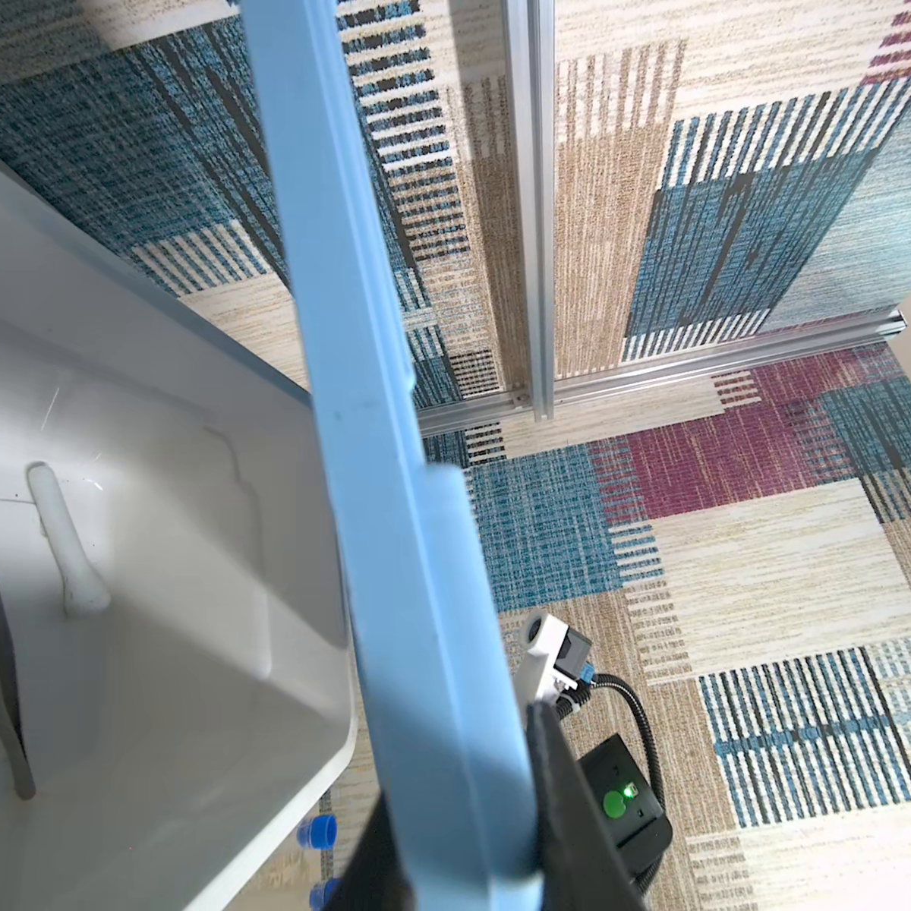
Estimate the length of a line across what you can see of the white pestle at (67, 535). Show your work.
True size ≈ 9.7 cm
Endpoints: (45, 462), (91, 613)
Size in the image = √((91 - 45)² + (613 - 462)²) = 158 px
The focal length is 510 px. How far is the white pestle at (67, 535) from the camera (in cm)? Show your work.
Distance = focal length × true size / size in the image = 510 × 9.7 / 158 = 31.3 cm
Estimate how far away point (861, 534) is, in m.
0.717
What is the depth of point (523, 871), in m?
0.063
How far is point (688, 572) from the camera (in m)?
0.729
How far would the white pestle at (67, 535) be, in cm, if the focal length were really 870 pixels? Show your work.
Distance = focal length × true size / size in the image = 870 × 9.7 / 158 = 53.4 cm
